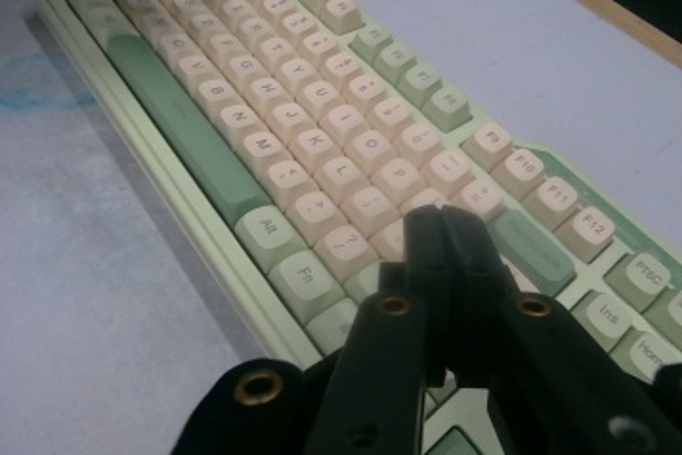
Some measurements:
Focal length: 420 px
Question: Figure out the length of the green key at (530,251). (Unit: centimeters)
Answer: 3.6 cm

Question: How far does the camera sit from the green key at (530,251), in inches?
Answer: 6.2 in

